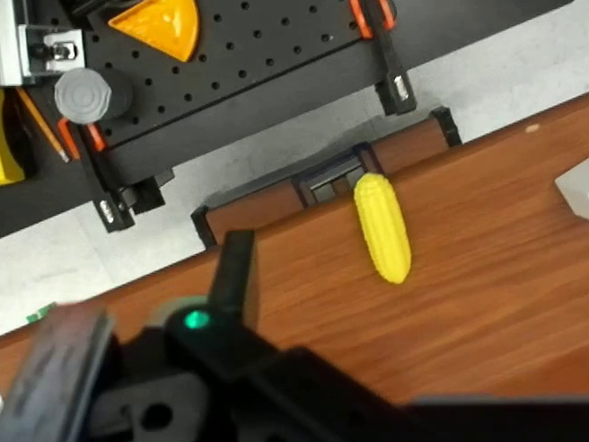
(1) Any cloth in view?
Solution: No.
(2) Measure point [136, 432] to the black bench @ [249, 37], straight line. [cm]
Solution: 47.1 centimeters.
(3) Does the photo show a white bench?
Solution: No.
